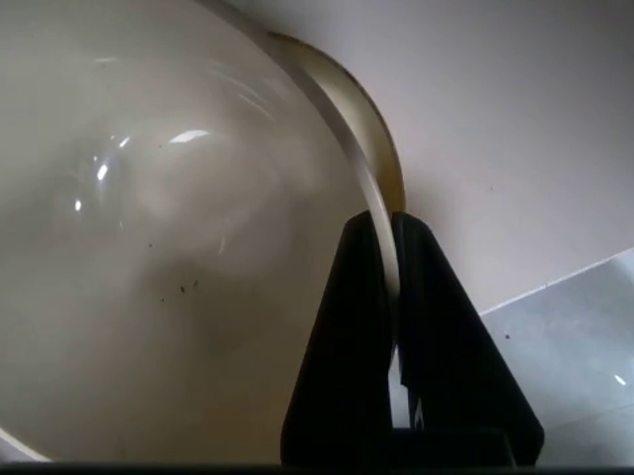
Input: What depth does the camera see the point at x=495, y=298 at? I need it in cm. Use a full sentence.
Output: The camera is separated from the point at x=495, y=298 by 17.1 centimeters.
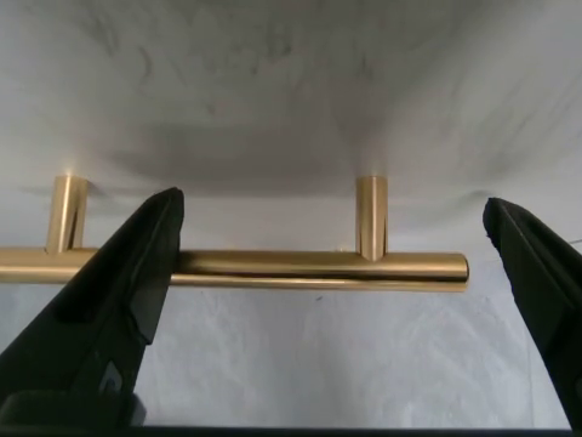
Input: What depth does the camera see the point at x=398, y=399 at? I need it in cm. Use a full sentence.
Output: The camera is separated from the point at x=398, y=399 by 49.4 centimeters.
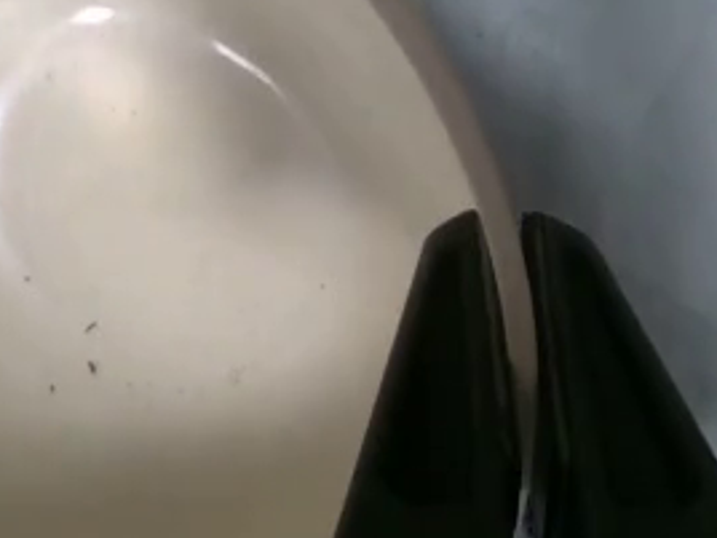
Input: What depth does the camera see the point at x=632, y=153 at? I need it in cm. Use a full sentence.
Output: The camera is separated from the point at x=632, y=153 by 60.8 centimeters.
